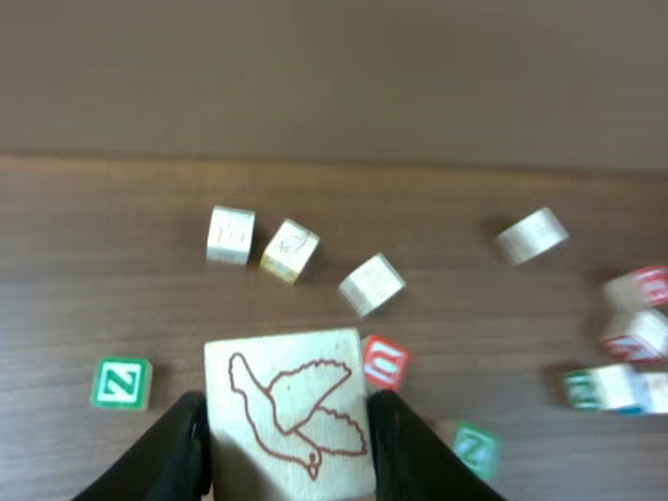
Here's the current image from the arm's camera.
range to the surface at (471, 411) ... 14.2 in
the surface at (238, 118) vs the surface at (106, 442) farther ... the surface at (238, 118)
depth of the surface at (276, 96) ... 12.8 in
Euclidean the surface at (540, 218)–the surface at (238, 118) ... 10.2 in
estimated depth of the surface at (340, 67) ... 12.1 in
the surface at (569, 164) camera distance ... 18.6 in
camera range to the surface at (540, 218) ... 15.9 in
